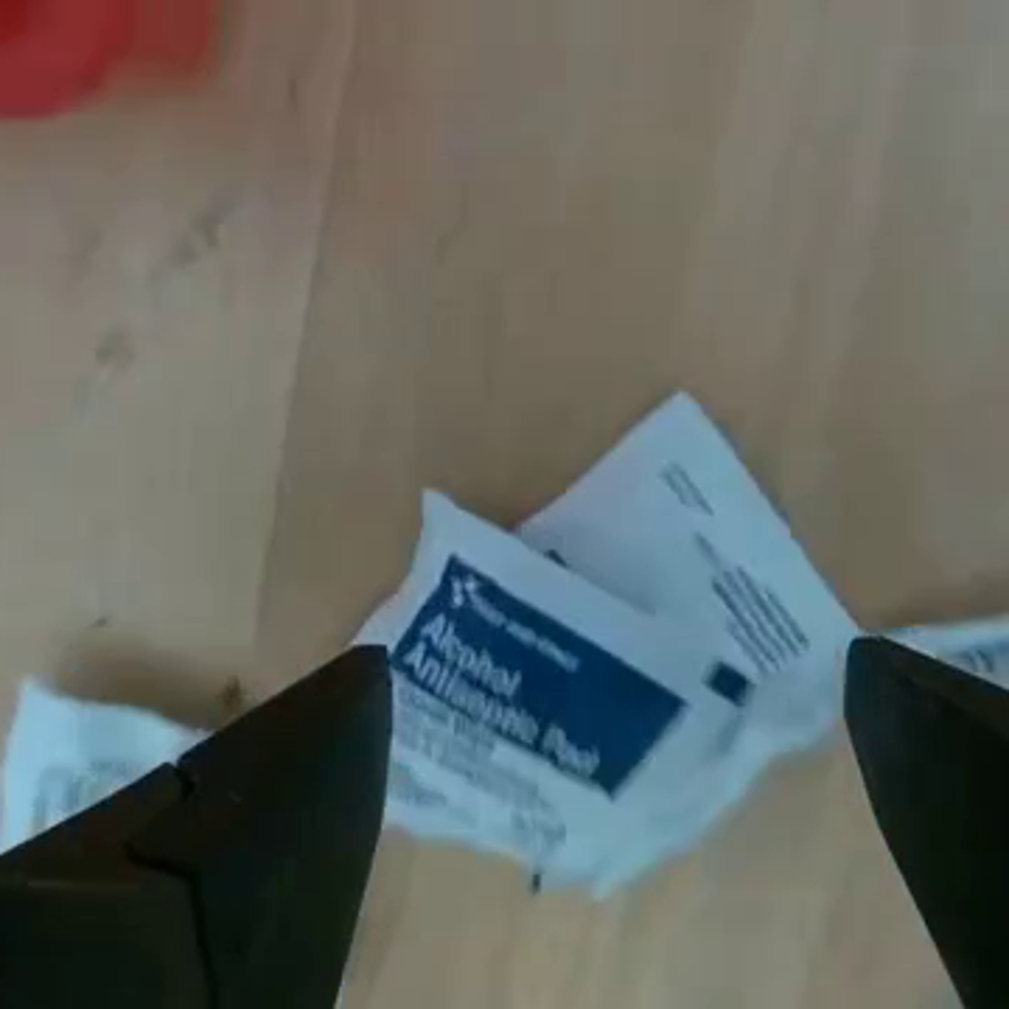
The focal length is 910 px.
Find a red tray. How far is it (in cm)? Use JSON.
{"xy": [1, 57], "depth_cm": 5.8}
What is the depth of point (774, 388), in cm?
12.1
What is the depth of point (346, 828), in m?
0.087
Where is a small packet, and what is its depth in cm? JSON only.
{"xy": [567, 713], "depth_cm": 12.0}
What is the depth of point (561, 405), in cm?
12.1
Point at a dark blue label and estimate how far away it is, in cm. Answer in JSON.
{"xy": [486, 654], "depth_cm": 12.0}
